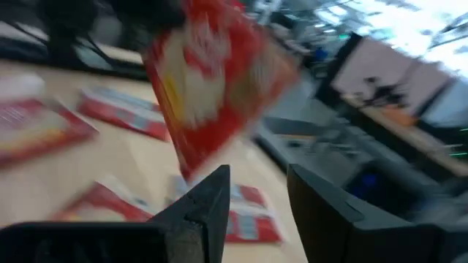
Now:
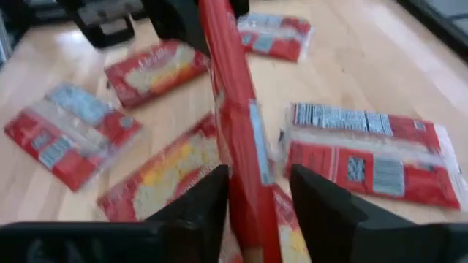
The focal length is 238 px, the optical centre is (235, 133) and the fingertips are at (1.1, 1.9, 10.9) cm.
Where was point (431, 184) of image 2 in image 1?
[269, 228]
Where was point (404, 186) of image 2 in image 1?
[257, 231]
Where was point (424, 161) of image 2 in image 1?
[262, 214]
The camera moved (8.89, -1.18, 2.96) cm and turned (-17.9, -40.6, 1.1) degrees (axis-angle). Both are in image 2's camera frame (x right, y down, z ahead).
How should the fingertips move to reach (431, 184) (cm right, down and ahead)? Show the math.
In image 1: (269, 228)
Lens distortion: small
With the camera's turn undone = (269, 228) rotated by (17.9, 40.6, -1.1) degrees = (493, 167)
Disparity in x = 493 - 431 = 62 px
Pixels from centre = 493 - 235 = 258 px
Depth = (focal length * move right - pixels from centre * move ahead) / disparity = (238 * 8.89 - 258 * 2.96) / 62 = (2115.82 - 763.68) / 62 = 1352.14 / 62 = 21.8 cm
Right of the camera ≈ 18.2 cm
Down from the camera ≈ 4.8 cm
From the fingertips = (right, down, depth) - fingertips = (18.2, 4.8, 21.8) - (1.1, 1.9, 10.9) = (17.1, 2.9, 10.9) cm
Would the fingertips close on that exact spot? no
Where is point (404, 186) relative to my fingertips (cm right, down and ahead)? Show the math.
In image 1: (257, 231)
Lens distortion: small
With the camera's turn undone = (257, 231) rotated by (17.9, 40.6, -1.1) degrees = (470, 168)
Disparity in x = 470 - 404 = 66 px
Pixels from centre = 470 - 235 = 235 px
Depth = (focal length * move right - pixels from centre * move ahead) / disparity = (238 * 8.89 - 235 * 2.96) / 66 = (2115.82 - 695.6) / 66 = 1420.22 / 66 = 21.5 cm
Right of the camera ≈ 15.5 cm
Down from the camera ≈ 4.9 cm
From the fingertips = (right, down, depth) - fingertips = (15.5, 4.9, 21.5) - (1.1, 1.9, 10.9) = (14.4, 3.0, 10.6) cm
Would the fingertips close on that exact spot? no
